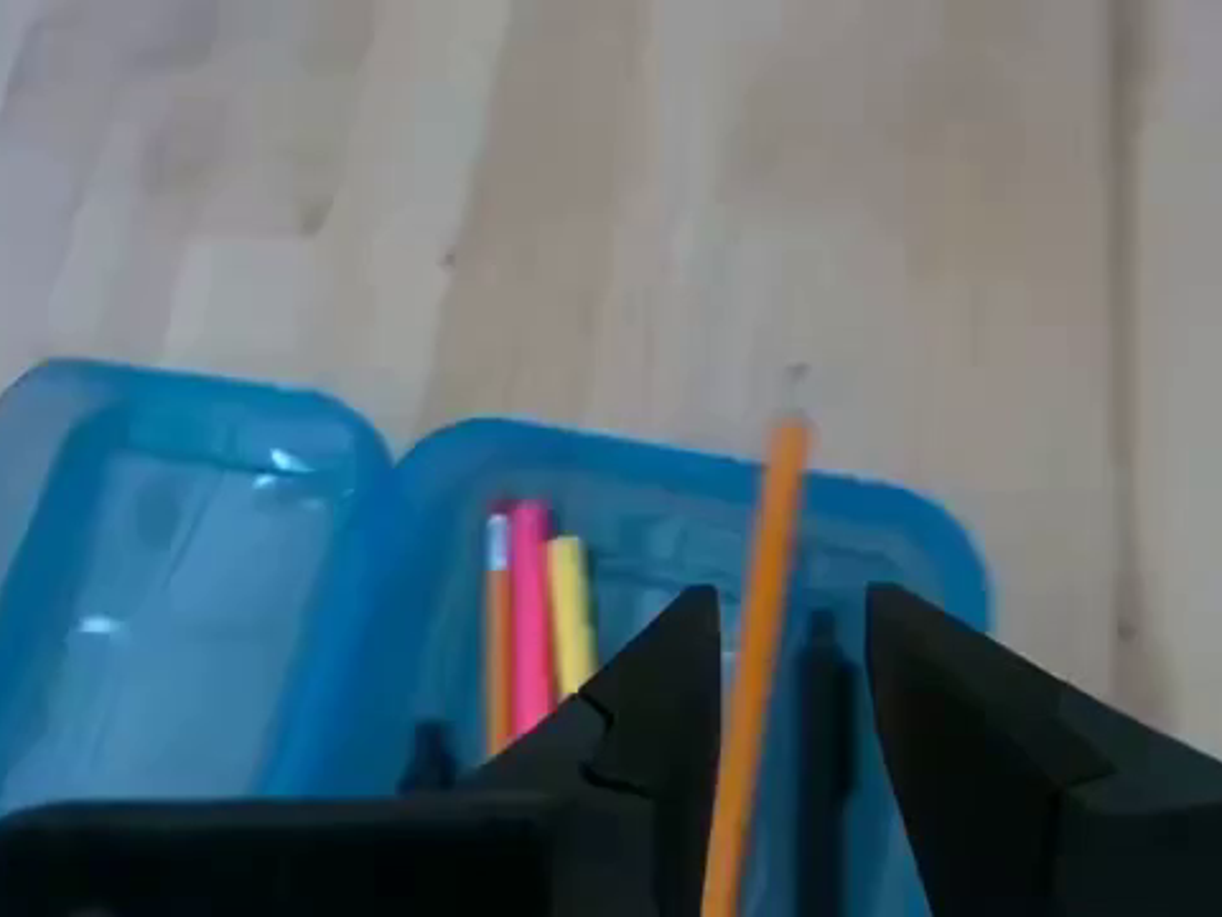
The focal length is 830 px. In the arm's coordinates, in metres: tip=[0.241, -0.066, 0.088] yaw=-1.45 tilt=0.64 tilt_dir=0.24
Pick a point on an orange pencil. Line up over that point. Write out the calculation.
Orange pencil: at (500, 582)
Going straight down, the gripper lands at: (785, 653)
Gap right in the image: about -0.068 m
Gap up in the image: about 0.016 m
Image right, in the arm's axes = (cos(yaw), sin(yaw)) = (cos(-1.45), sin(-1.45)) = (0.121, -0.993)
Image up, in the arm's axes = (-sin(yaw), cos(yaw)) = (0.993, 0.121)
Move = gap right * image right + gap up * image up = -0.068 * (0.121, -0.993) + 0.016 * (0.993, 0.121) = (0.008, 0.069) m
Target = tip + move = (0.241, -0.066) + (0.008, 0.069) = (0.249, 0.003) m
Distance to move = sqrt(0.008^2 + 0.069^2) = 0.069 m
Lined up before moving (within 0.02 m)? 0.069 >= 0.02, so no
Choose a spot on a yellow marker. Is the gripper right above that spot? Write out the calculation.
Yellow marker: at (566, 569)
Going straight down, the gripper lands at: (785, 653)
Gap right in the image: about -0.052 m
Gap up in the image: about 0.019 m
Image right, in the arm's axes = (cos(yaw), sin(yaw)) = (cos(-1.45), sin(-1.45)) = (0.121, -0.993)
Image up, in the arm's axes = (-sin(yaw), cos(yaw)) = (0.993, 0.121)
Move = gap right * image right + gap up * image up = -0.052 * (0.121, -0.993) + 0.019 * (0.993, 0.121) = (0.013, 0.054) m
Target = tip + move = (0.241, -0.066) + (0.013, 0.054) = (0.254, -0.012) m
Distance to move = sqrt(0.013^2 + 0.054^2) = 0.056 m
Lined up (within 0.02 m)? 0.056 >= 0.02, so no
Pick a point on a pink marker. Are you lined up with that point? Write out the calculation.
Pink marker: at (533, 622)
Going straight down, the gripper lands at: (785, 653)
Gap right in the image: about -0.059 m
Gap up in the image: about 0.007 m
Image right, in the arm's axes = (cos(yaw), sin(yaw)) = (cos(-1.45), sin(-1.45)) = (0.121, -0.993)
Image up, in the arm's axes = (-sin(yaw), cos(yaw)) = (0.993, 0.121)
Move = gap right * image right + gap up * image up = -0.059 * (0.121, -0.993) + 0.007 * (0.993, 0.121) = (0.000, 0.059) m
Target = tip + move = (0.241, -0.066) + (0.000, 0.059) = (0.241, -0.007) m
Distance to move = sqrt(0.000^2 + 0.059^2) = 0.059 m
Lined up (within 0.02 m)? 0.059 >= 0.02, so no
